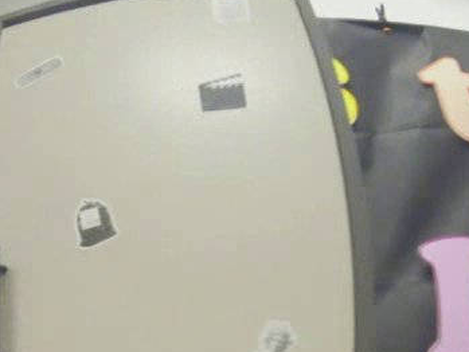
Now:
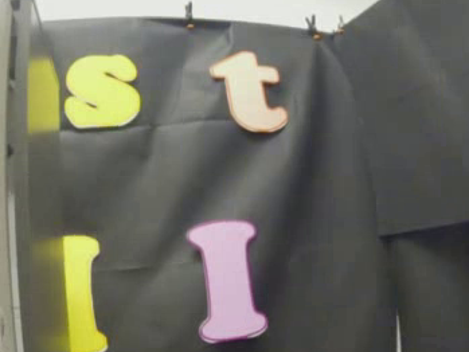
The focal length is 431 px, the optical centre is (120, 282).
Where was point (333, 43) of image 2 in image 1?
out of view
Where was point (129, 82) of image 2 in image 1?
[344, 86]
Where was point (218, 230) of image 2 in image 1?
[448, 246]
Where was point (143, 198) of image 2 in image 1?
[370, 210]
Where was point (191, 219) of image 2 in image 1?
[420, 234]
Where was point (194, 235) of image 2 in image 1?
[425, 252]
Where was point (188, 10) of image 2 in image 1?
[381, 12]
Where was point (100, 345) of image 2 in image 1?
out of view
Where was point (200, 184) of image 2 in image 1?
[426, 197]
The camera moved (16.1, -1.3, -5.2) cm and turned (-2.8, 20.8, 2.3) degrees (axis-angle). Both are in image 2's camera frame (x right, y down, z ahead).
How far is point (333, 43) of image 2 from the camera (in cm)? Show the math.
In image 1: out of view, so can't triangulate
Depth by eye ~ 93.6 cm
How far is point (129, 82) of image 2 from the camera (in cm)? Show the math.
In image 1: (344, 86)
Lens distortion: too large to triangulate
Depth by eye ~ 97.7 cm
